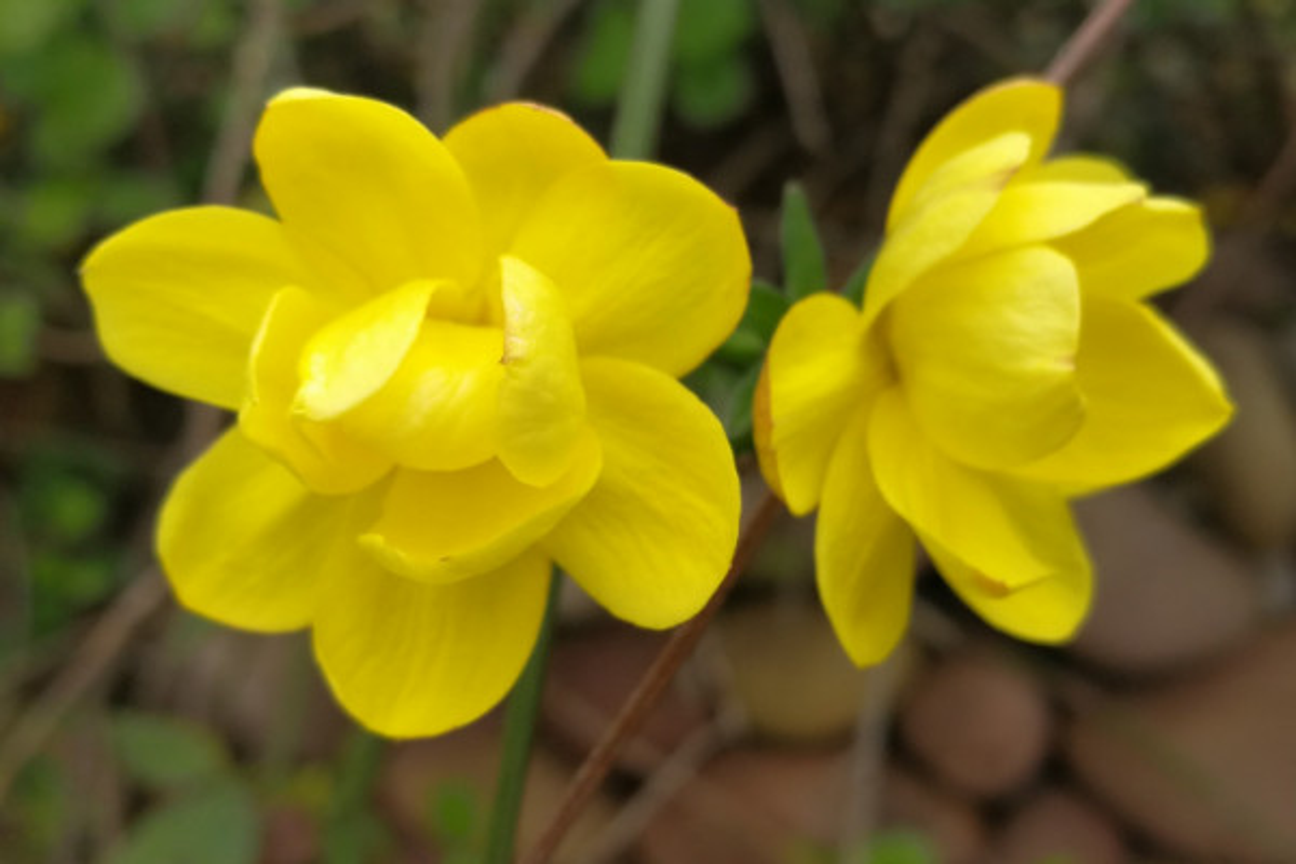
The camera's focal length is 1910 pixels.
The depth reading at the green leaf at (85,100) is 0.182 metres.
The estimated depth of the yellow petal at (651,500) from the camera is 0.117 metres.
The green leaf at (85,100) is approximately 0.013 metres in width.
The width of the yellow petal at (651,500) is 0.011 metres.
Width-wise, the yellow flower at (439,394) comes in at 0.040 metres.
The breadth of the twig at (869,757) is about 0.003 metres.
